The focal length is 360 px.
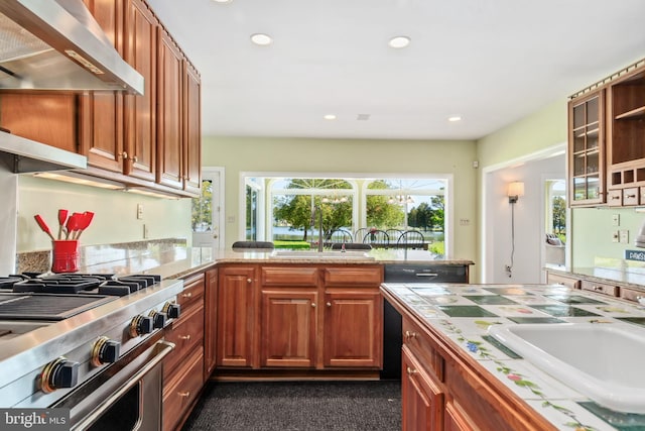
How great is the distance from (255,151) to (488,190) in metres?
3.72

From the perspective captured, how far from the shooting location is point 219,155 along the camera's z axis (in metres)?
5.68

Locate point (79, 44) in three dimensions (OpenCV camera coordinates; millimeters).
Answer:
(-724, -507, 1061)

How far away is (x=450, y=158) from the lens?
5.83m

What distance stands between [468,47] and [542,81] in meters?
1.15

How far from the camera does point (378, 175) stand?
5750 millimetres

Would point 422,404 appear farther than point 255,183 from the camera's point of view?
No

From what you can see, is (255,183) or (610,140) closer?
(610,140)

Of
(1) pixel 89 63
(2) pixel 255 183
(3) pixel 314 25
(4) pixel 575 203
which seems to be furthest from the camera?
(2) pixel 255 183

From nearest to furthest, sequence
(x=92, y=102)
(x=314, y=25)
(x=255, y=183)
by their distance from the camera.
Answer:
(x=92, y=102) → (x=314, y=25) → (x=255, y=183)

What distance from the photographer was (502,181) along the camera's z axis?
224 inches

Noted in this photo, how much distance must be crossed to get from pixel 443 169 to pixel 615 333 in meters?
5.15

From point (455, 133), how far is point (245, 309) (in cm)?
422

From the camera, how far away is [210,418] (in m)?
2.15

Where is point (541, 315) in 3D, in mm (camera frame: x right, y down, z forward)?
(680, 309, 1105)

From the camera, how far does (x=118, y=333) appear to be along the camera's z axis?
3.51 ft

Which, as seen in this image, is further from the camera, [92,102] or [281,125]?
[281,125]

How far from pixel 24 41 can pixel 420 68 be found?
268 centimetres

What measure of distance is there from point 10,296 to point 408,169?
5.36 meters

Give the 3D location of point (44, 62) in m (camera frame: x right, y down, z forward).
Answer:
(-0.96, -0.53, 1.24)

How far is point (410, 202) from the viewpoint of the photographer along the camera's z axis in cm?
759

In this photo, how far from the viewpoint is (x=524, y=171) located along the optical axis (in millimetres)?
5723

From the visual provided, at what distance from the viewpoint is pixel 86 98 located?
1.47 meters
